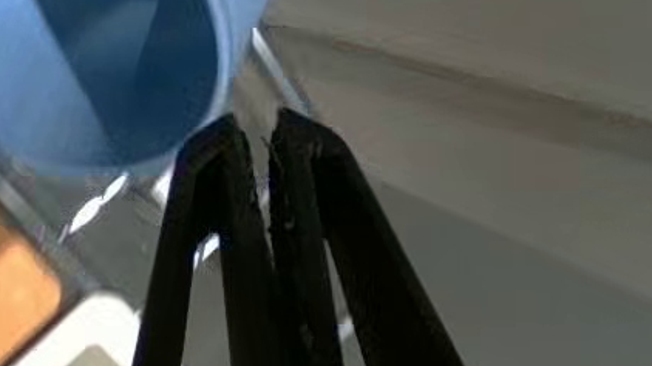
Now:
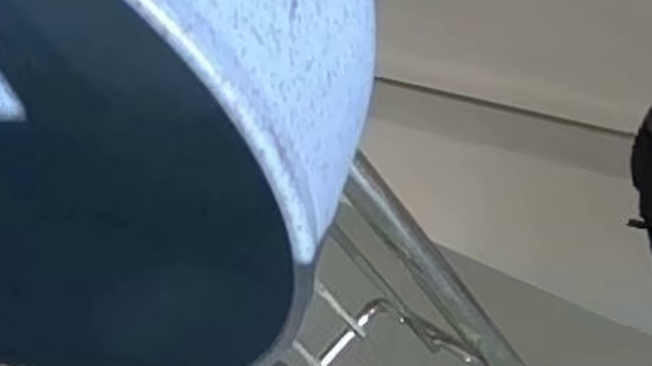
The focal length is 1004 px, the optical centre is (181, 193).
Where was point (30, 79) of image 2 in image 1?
out of view
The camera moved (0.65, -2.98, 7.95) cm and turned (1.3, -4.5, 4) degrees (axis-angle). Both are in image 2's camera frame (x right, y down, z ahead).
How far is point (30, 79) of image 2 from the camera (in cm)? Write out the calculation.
Same point in image 1: out of view, so can't triangulate
Depth ≈ 18.1 cm
